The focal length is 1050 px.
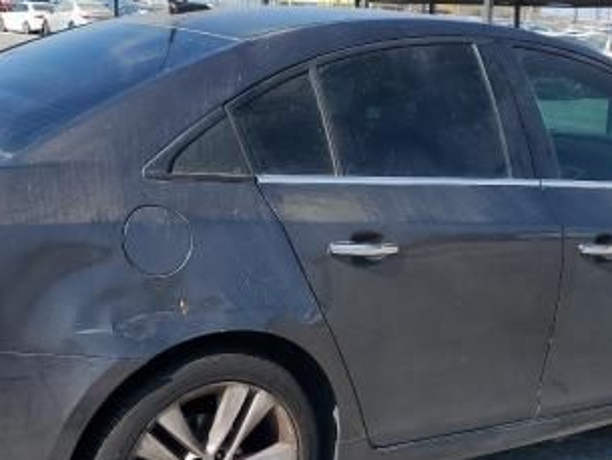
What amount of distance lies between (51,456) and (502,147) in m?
1.71

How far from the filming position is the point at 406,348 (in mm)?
3140

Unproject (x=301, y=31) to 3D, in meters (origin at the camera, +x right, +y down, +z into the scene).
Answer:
(-0.01, -0.59, 3.16)

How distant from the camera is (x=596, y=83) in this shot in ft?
12.3

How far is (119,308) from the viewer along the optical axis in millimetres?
2631

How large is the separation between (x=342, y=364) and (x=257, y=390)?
0.88 feet

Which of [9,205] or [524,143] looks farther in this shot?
[524,143]

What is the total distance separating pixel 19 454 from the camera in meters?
2.61

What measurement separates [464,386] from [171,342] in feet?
3.55

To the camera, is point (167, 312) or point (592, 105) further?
point (592, 105)

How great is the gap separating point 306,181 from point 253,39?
46 centimetres

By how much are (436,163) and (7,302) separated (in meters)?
1.39

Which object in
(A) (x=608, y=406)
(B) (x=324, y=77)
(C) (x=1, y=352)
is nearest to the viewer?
(C) (x=1, y=352)

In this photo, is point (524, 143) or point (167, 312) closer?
point (167, 312)

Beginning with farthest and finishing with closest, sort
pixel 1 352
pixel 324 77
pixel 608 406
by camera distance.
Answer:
pixel 608 406
pixel 324 77
pixel 1 352

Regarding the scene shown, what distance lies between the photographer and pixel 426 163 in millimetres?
3230

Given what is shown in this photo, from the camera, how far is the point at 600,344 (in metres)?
3.59

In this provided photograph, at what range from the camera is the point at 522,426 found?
11.5 feet

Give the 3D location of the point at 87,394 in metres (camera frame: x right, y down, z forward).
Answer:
(-0.55, 0.41, 2.61)

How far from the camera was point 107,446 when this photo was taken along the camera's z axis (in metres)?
2.70

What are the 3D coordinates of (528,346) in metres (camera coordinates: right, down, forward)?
(0.73, 0.38, 3.40)

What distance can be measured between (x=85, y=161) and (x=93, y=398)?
1.98ft

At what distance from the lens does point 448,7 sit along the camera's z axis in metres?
13.6
